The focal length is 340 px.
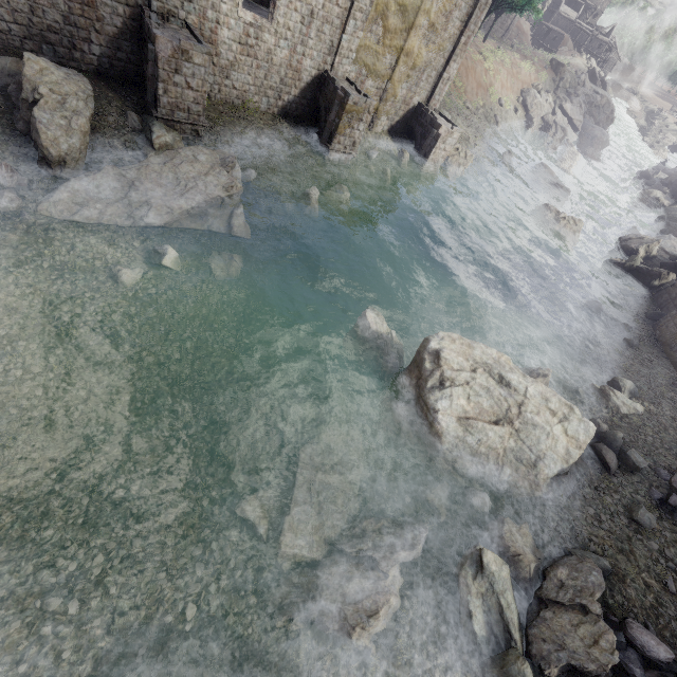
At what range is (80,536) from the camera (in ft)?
25.6

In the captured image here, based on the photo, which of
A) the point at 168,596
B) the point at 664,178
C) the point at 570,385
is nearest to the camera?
the point at 168,596

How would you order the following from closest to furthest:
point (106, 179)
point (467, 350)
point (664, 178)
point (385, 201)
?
point (467, 350)
point (106, 179)
point (385, 201)
point (664, 178)

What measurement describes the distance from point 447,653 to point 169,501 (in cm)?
778

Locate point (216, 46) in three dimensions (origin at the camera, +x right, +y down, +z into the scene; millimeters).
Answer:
(-6080, -14554, 16844)

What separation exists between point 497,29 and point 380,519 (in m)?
75.8

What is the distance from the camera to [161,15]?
14.7 m

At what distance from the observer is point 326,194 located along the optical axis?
19.9 meters

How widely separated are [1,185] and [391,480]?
16.4 m

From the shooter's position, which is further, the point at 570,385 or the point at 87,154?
the point at 570,385

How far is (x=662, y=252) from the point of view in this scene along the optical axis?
30.3m

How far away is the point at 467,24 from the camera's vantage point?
23.0m

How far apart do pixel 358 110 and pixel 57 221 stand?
1668cm

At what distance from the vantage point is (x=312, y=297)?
1538 cm

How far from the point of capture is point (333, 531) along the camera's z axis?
9.45 m

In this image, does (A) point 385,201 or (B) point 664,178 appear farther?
(B) point 664,178

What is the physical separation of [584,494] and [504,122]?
157 ft

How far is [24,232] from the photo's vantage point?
11273 mm

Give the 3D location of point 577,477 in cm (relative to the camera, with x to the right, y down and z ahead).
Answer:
(870, 507, 1234)

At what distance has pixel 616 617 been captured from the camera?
9227 millimetres

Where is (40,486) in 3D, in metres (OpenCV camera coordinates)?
(-7.11, 3.52, 8.09)

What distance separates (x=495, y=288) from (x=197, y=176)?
60.3 ft

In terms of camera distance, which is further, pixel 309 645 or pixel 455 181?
pixel 455 181
